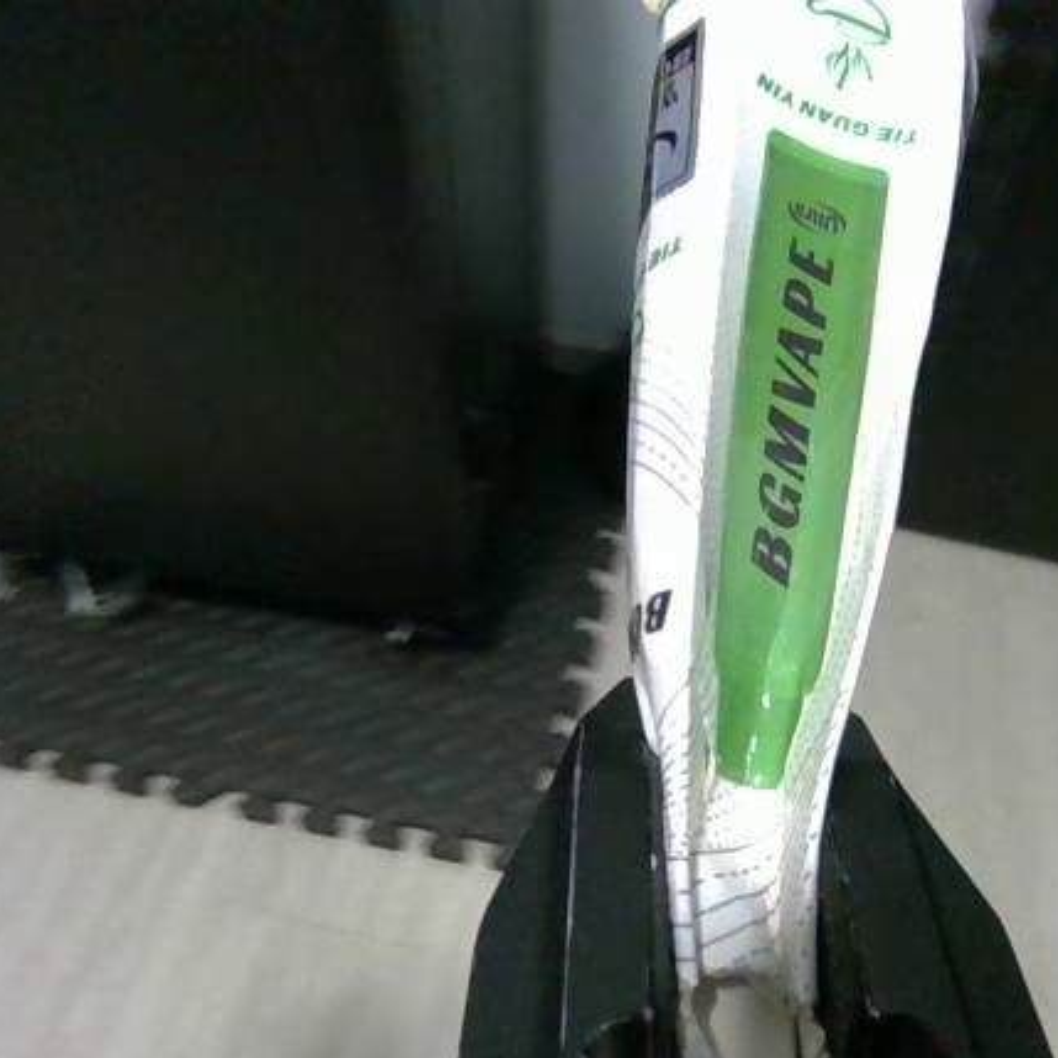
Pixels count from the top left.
the green label at 822,203 measured length: 5.3 centimetres
lens-to-green label at 822,203 distance: 8.5 centimetres
